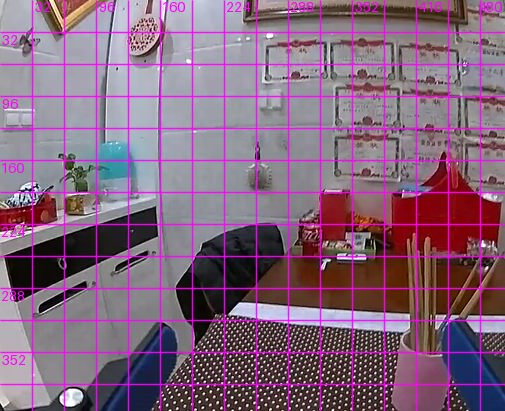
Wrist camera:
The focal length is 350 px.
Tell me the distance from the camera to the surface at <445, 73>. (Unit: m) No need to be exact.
1.2
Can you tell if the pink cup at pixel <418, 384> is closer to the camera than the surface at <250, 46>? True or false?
True.
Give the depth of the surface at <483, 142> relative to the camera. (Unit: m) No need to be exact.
1.1
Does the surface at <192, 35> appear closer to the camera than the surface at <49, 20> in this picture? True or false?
False.
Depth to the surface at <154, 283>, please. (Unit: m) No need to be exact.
1.6
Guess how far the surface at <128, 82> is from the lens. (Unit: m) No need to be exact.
1.6
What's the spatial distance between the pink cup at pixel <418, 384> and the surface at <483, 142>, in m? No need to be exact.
1.2
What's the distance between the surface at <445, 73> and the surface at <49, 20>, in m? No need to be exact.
1.7
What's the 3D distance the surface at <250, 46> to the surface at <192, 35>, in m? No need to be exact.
0.3
